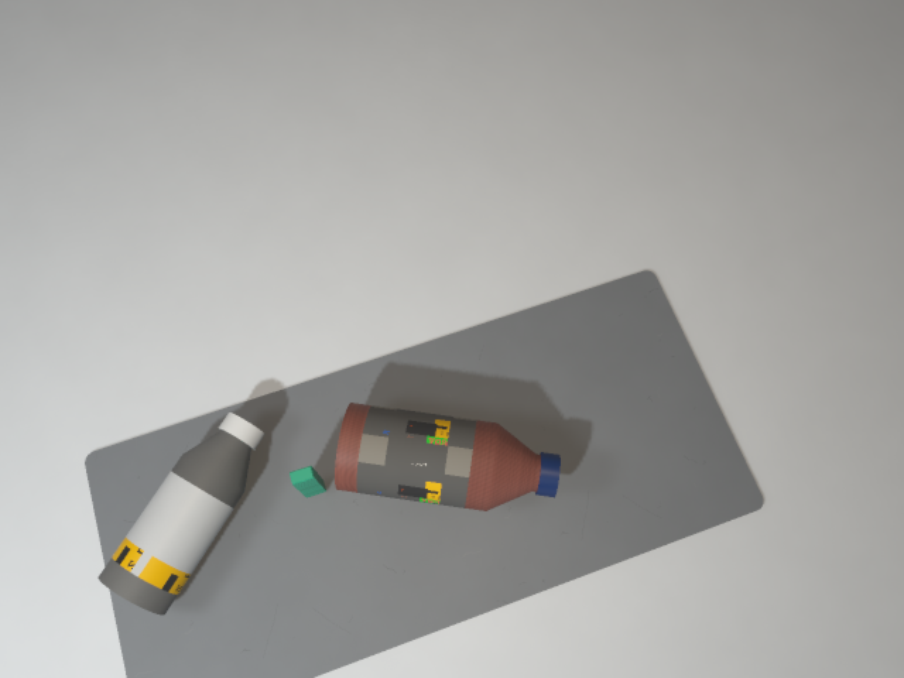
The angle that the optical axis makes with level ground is 70°.
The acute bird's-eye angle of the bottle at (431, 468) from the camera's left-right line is 8°.
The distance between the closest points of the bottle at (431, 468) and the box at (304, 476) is 12 mm.
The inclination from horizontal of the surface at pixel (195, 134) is 0°.
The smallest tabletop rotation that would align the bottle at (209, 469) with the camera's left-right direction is 61°.
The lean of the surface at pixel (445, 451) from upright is 90°.
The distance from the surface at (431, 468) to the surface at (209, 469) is 150 mm.
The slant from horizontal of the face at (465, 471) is 21°.
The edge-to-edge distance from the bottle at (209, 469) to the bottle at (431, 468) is 60 mm.
